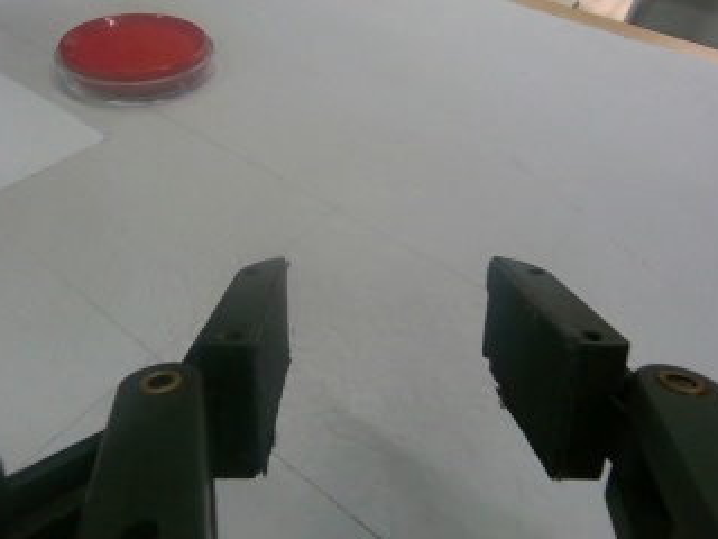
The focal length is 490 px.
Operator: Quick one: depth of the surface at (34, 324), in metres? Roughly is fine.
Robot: 0.15m
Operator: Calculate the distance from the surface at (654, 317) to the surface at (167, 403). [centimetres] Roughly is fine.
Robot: 18cm
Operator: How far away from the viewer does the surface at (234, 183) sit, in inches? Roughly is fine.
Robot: 8in
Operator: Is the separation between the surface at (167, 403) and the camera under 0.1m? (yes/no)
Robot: yes
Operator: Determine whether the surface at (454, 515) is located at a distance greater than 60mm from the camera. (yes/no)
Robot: yes
